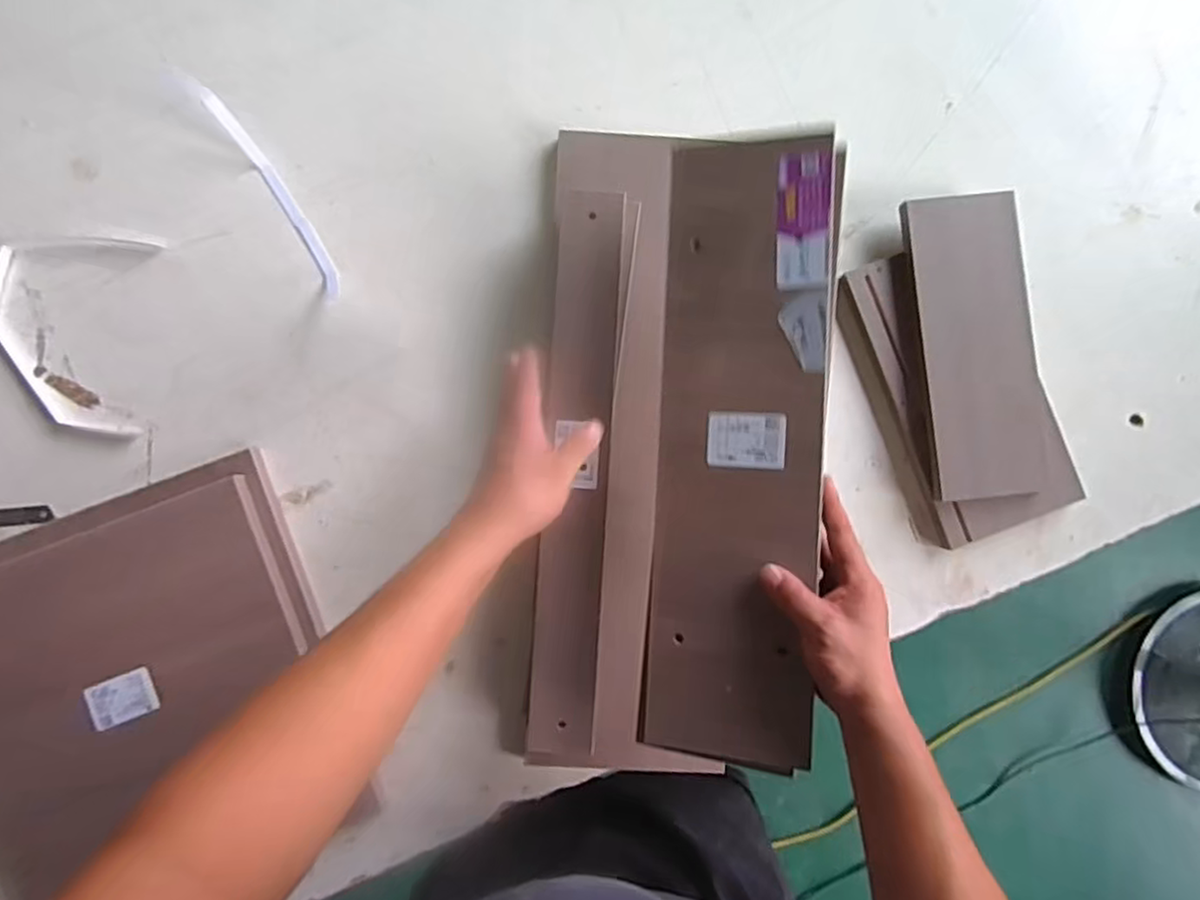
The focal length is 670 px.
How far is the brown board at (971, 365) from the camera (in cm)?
68.5
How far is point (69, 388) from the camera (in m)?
0.678
